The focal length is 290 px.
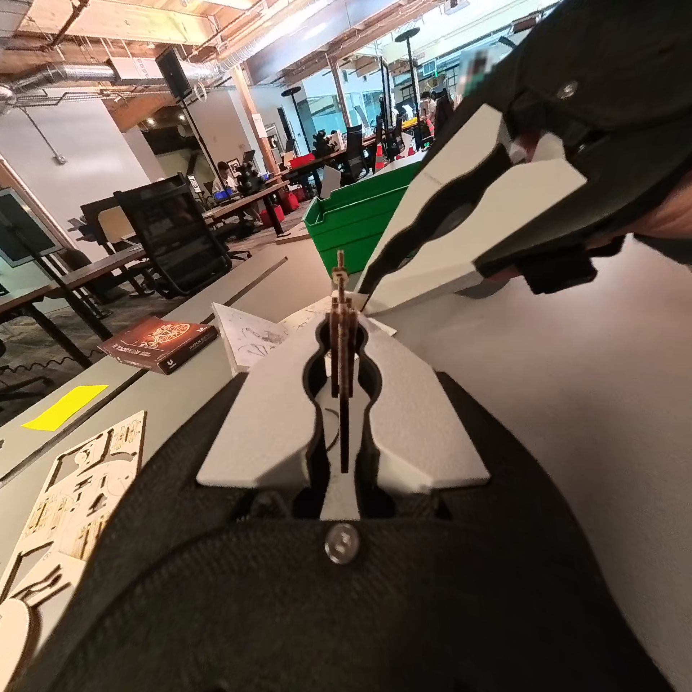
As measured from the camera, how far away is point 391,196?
396mm

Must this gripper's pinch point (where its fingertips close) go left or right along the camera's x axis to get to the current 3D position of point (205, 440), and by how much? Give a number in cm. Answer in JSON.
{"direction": "left", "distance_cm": 3.5}

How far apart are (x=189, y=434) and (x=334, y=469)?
14.3cm

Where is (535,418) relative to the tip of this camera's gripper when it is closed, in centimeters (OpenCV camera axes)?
(12.0, 6.2, 3.2)

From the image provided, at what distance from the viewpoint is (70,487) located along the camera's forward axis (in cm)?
26.0

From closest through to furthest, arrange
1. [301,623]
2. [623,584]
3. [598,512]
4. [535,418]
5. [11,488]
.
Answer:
1. [301,623]
2. [623,584]
3. [598,512]
4. [535,418]
5. [11,488]

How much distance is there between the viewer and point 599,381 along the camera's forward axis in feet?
0.631

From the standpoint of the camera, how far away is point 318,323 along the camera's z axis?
123mm

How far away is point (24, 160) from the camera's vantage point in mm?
4696

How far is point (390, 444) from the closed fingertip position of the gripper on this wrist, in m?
0.090

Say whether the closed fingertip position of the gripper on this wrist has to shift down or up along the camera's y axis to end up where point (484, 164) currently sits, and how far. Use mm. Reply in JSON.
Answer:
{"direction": "up", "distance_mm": 60}

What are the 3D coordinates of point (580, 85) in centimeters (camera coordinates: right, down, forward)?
(7.9, -8.8, 9.8)

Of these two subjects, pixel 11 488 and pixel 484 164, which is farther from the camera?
pixel 11 488

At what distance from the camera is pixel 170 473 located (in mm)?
65

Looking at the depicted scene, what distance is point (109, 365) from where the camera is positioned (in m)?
0.476

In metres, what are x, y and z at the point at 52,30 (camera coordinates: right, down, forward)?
(-3.745, -4.021, 3.700)

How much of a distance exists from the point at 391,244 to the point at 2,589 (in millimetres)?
339

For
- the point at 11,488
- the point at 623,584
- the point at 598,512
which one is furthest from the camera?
the point at 11,488

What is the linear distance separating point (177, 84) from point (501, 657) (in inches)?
149.19

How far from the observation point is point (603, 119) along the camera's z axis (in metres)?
0.092

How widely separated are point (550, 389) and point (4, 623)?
374 mm

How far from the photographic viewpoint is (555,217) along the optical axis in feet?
0.322

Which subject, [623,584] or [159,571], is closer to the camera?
[159,571]

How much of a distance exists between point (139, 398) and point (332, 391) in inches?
13.55

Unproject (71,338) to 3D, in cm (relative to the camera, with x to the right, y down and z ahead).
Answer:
(-310.2, -8.0, 328.6)

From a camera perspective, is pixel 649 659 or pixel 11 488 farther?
pixel 11 488

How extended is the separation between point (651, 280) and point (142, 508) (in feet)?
1.230
